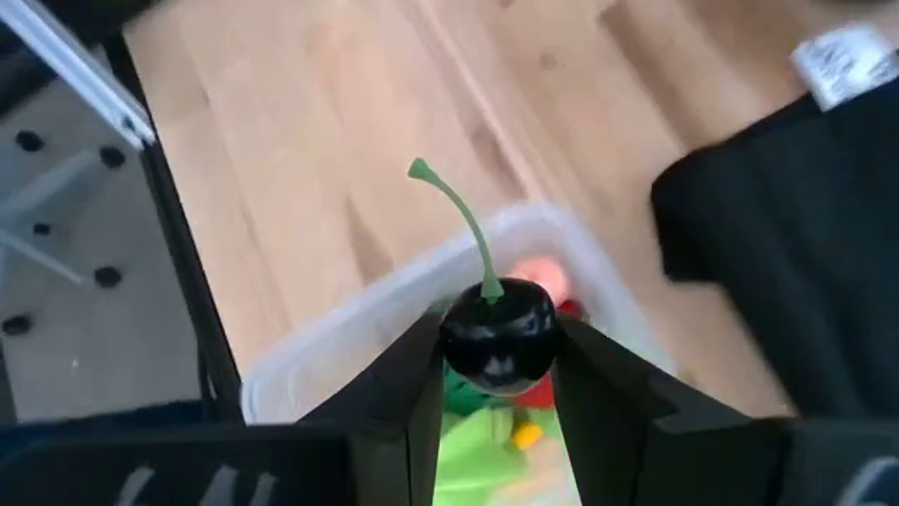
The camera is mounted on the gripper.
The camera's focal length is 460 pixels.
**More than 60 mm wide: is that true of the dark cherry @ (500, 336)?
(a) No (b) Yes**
a

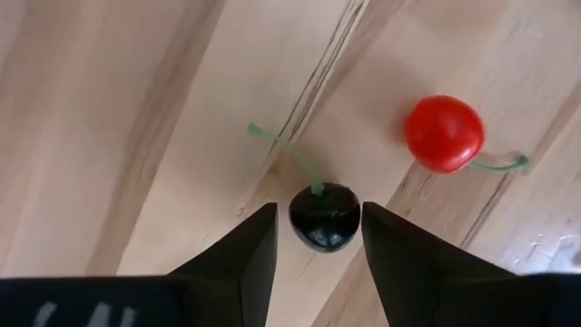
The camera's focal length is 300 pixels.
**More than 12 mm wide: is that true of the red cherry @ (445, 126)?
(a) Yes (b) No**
a

